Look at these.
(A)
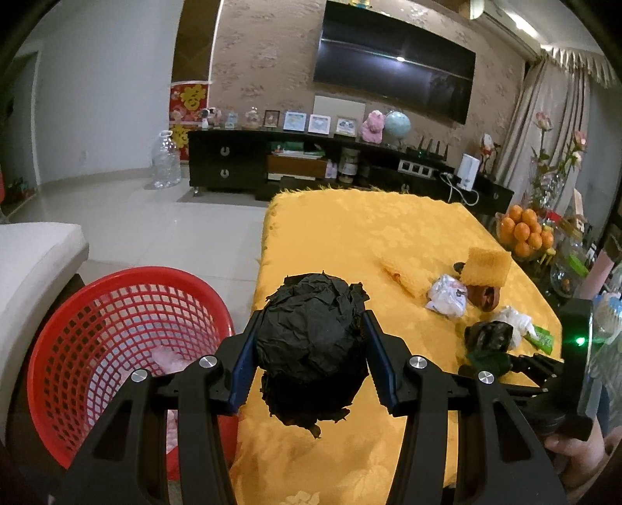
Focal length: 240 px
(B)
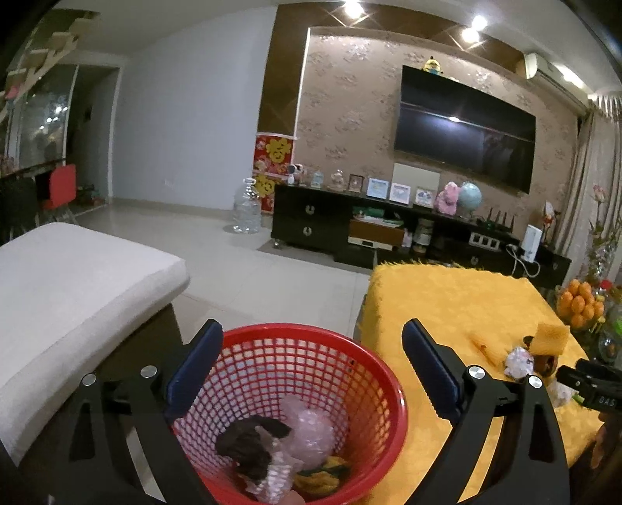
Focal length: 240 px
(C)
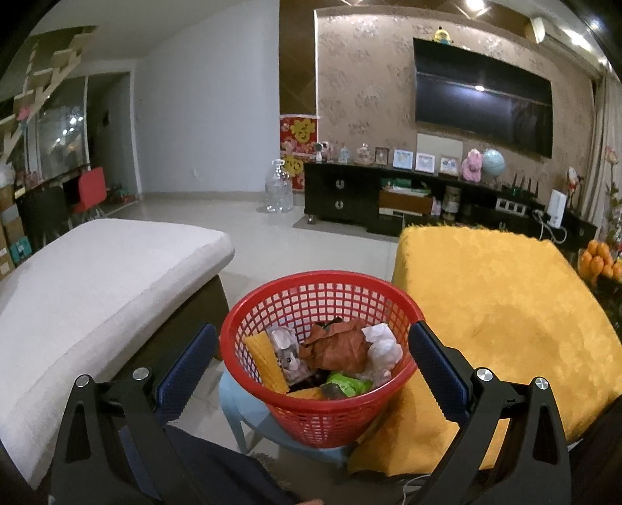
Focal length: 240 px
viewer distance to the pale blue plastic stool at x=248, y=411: 0.30 m.
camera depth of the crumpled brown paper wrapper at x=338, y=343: 0.26 m.
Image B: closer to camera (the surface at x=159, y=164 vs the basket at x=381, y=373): The basket at x=381, y=373.
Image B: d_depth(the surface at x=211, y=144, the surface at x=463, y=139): 0.58 m.
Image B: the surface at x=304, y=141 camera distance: 1.73 m.
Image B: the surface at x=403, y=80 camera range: 1.27 m.
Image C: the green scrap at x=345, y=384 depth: 0.22 m.
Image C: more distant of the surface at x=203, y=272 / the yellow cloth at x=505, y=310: The surface at x=203, y=272.
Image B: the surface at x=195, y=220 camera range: 2.02 m.
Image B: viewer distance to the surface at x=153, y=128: 1.97 m.
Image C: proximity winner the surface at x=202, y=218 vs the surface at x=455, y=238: The surface at x=455, y=238.
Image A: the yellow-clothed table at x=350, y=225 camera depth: 0.46 m.
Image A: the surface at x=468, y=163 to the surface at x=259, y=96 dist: 1.53 m.
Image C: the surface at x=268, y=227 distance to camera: 1.66 m.
